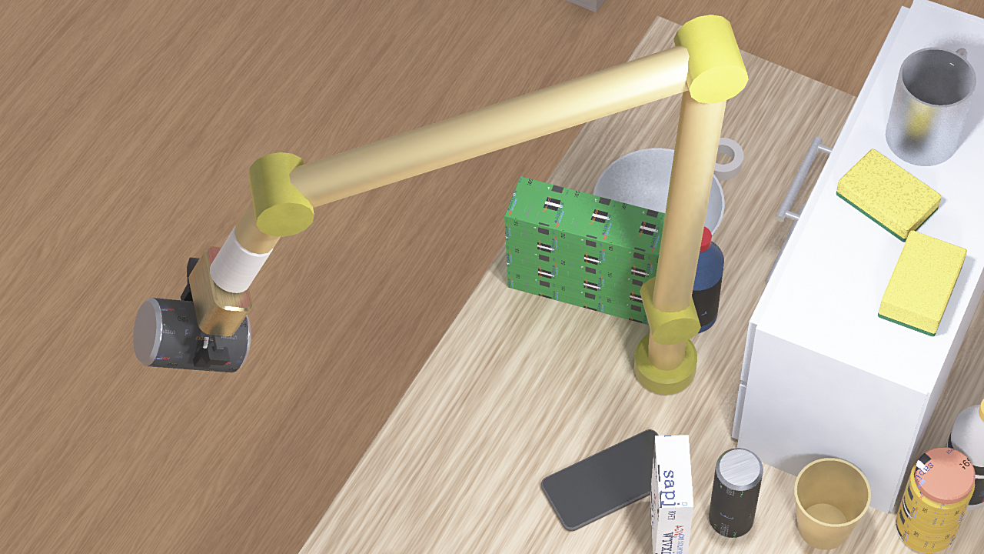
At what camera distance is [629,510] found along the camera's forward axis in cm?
226.6

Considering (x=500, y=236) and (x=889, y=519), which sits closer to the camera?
(x=889, y=519)

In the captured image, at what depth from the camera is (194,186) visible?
140.34 inches

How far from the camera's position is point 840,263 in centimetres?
209.7

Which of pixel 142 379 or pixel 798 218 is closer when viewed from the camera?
pixel 798 218

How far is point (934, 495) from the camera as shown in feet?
6.910

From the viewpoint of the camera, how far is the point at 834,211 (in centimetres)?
213.4

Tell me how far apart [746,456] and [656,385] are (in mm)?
209

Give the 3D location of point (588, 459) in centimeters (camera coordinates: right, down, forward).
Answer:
(11.5, 21.8, 229.4)

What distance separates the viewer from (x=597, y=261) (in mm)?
2316

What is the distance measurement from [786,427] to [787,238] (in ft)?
0.913

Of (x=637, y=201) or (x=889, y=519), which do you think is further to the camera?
(x=637, y=201)

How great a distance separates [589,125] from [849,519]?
2.145ft

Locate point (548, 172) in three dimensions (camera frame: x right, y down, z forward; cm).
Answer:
(10.5, -19.3, 355.4)

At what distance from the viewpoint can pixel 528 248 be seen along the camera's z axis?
2343 millimetres

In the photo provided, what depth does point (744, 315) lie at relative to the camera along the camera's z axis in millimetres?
2403

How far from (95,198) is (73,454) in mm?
531
